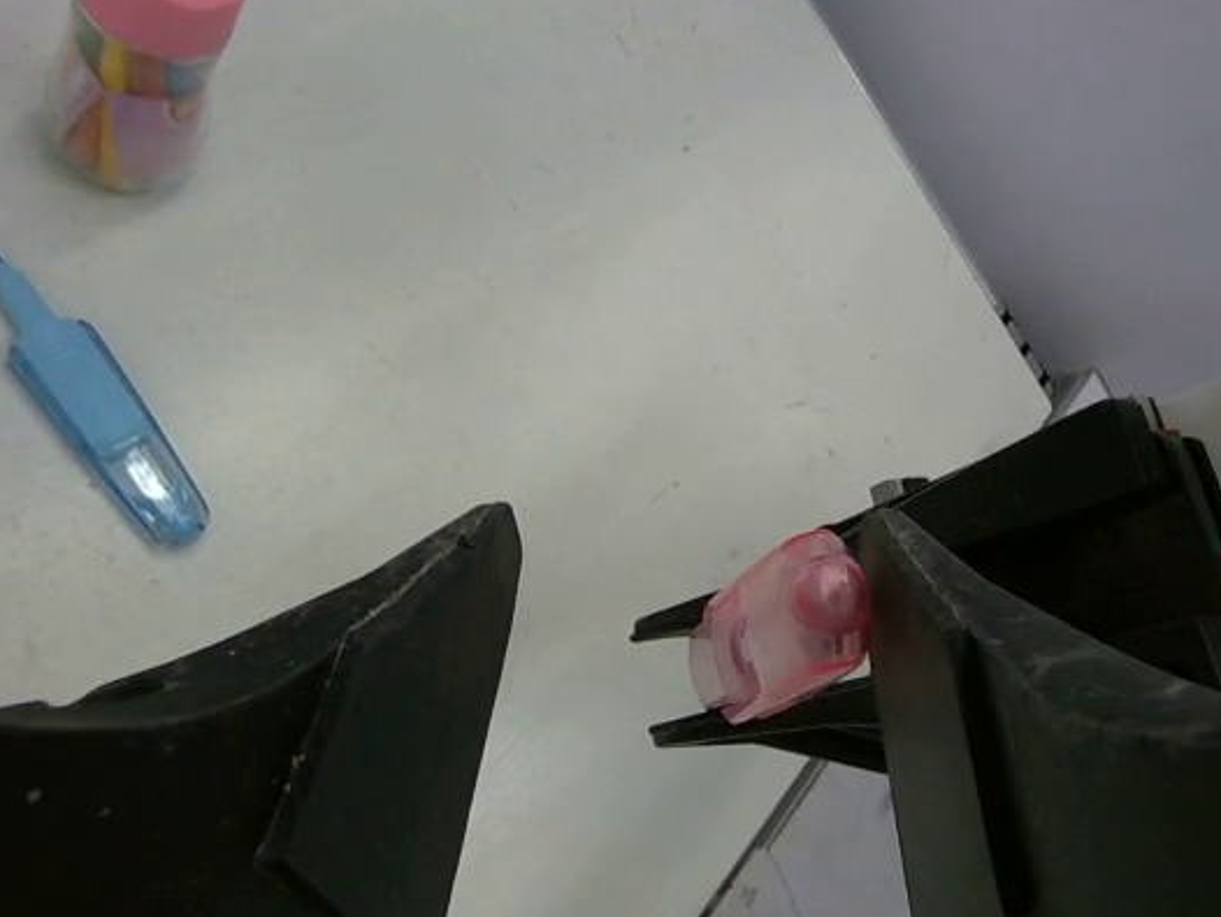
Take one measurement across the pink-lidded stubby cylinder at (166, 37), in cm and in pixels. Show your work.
True size ≈ 4.5 cm
Endpoints: (71, 18), (222, 49)
Size in the image = √((222 - 71)² + (49 - 18)²) = 154 px
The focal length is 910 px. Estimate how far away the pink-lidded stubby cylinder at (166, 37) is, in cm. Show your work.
Depth = focal length × true size / size in the image = 910 × 4.5 / 154 = 26.6 cm
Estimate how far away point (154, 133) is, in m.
0.307
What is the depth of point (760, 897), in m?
0.429
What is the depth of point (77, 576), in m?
0.301
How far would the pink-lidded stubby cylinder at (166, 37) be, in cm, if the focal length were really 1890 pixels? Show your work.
Depth = focal length × true size / size in the image = 1890 × 4.5 / 154 = 55.2 cm
